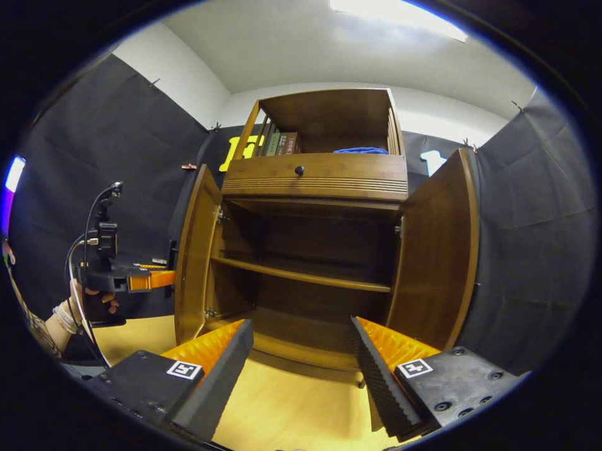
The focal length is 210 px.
[request] What's the camera's distance to point (232, 84)? Answer in cm. Answer in JSON.
[reply] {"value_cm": 177.5}
[request] Need depth of the brown wooden shoe cabinet at pixel (313, 178) from the camera. Answer in cm. Answer in JSON.
[reply] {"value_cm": 51.8}
[request] depth from camera for point (281, 83)
Answer in cm. Answer in JSON.
[reply] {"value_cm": 175.4}
[request] is point (320, 296) behind the bare inner shelf at pixel (303, 276) depth-wise
Answer in JSON.
[reply] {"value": true}
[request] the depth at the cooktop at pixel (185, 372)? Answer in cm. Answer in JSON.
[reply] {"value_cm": null}
